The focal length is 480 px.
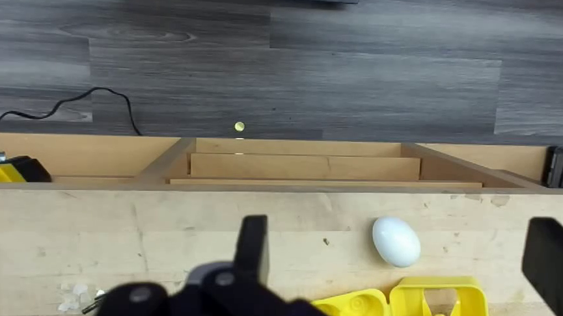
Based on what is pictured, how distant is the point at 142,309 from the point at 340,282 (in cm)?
46.7

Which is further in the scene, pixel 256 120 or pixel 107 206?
pixel 256 120

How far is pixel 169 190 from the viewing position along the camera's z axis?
0.519 meters

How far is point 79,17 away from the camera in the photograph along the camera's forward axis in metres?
1.467

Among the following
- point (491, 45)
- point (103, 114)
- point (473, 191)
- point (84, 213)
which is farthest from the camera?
point (491, 45)

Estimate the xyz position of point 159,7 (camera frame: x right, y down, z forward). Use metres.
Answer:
(-0.364, -0.450, 1.484)

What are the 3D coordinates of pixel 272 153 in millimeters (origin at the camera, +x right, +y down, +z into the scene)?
(-26, -14, 1426)

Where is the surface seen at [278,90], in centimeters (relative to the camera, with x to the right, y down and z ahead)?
(-0.9, -21.8, 157.0)

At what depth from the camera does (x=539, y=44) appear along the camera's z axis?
164.3 centimetres

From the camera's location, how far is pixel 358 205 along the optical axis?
1.754 ft

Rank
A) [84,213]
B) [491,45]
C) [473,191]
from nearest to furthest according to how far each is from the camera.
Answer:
[84,213] → [473,191] → [491,45]

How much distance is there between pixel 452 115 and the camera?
5.419 ft

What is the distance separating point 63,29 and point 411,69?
1.088 metres

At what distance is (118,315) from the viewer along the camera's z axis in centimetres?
10.0

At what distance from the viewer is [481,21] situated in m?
1.609

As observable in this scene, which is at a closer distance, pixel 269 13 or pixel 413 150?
pixel 413 150

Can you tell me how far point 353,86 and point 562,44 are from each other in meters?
0.765

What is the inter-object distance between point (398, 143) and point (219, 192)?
1.078 meters

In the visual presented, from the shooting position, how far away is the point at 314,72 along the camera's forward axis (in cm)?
157.3

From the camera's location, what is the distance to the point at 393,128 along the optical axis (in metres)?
1.636

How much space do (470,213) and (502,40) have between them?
4.244 ft

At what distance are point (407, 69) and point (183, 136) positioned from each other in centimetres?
77.2

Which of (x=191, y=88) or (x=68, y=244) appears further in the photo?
(x=191, y=88)
